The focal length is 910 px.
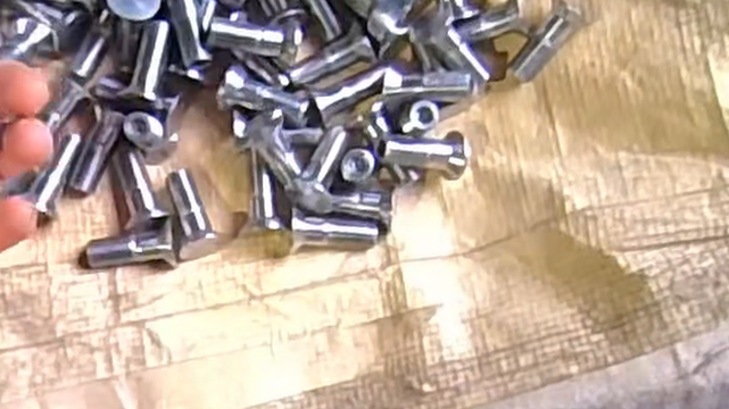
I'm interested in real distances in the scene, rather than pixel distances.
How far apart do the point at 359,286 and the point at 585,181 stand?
96mm

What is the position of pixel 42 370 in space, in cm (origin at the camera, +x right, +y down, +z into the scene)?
(-12.4, 6.4, 34.7)

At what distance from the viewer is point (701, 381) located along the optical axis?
382mm

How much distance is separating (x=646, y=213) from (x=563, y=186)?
33mm

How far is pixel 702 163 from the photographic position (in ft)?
1.119

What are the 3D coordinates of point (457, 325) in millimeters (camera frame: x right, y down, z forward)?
(36, 46, 349)

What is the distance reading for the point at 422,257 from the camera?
0.363 metres

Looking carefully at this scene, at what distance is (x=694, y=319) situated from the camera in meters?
0.319

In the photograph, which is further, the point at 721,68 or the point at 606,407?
the point at 606,407

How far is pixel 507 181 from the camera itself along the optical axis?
367mm

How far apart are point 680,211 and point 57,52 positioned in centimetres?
25.0

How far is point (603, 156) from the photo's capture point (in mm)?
357

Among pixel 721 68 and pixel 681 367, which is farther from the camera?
pixel 681 367

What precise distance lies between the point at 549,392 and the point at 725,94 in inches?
5.31

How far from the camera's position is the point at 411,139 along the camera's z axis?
1.176ft

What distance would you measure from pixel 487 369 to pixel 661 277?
7.0 cm

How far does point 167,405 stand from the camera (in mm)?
349

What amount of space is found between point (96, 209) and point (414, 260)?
0.430 ft

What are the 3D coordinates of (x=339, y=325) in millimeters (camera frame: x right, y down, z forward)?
(-10, 48, 359)

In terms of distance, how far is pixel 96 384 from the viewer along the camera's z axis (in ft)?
1.144
